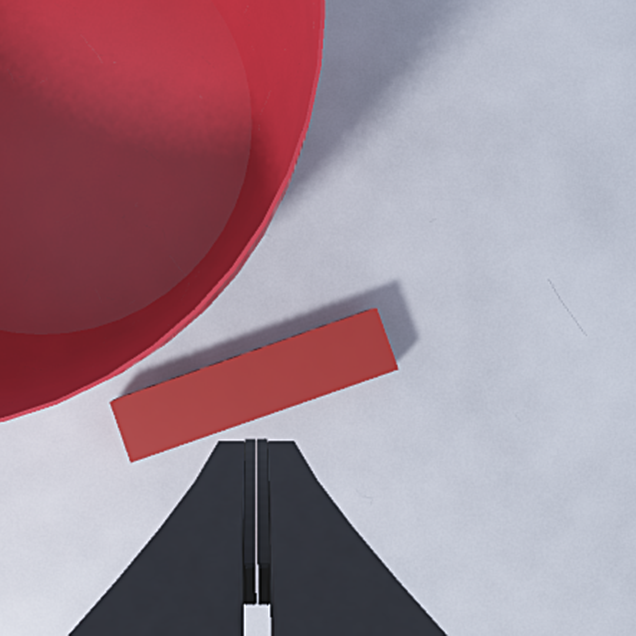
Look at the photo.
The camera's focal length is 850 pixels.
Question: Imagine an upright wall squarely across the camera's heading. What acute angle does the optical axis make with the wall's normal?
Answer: 87°

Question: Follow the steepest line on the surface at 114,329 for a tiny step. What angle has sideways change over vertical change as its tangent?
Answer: 19°

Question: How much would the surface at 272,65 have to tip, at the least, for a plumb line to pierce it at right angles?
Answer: 75°

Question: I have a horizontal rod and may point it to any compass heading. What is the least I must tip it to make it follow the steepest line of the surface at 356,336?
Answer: 0°

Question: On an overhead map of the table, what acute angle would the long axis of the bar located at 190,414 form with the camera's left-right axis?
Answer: 19°

